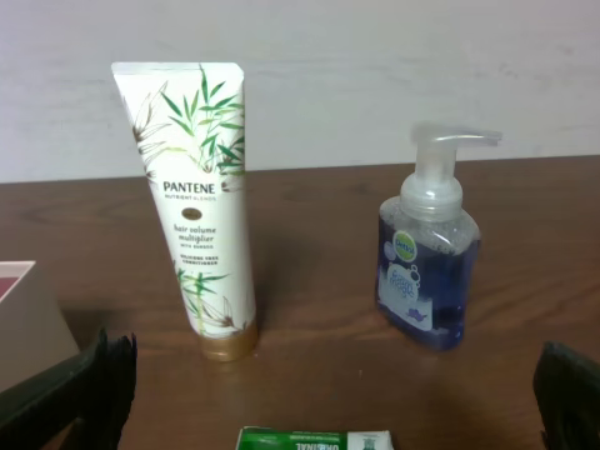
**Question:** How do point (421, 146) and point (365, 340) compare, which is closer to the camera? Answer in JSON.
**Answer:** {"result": "point (421, 146)"}

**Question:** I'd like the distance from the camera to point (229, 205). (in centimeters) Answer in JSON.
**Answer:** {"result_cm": 25.9}

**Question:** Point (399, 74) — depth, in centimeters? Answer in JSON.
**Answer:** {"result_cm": 55.6}

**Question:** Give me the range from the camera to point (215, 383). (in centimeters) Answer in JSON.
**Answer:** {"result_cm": 29.4}

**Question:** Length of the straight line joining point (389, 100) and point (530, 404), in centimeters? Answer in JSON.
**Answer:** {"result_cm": 43.6}

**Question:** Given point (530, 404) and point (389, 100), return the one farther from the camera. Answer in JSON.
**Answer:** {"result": "point (389, 100)"}

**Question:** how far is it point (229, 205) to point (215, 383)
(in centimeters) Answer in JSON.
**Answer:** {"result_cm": 13.1}

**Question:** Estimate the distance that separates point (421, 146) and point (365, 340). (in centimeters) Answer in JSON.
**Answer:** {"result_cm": 15.6}

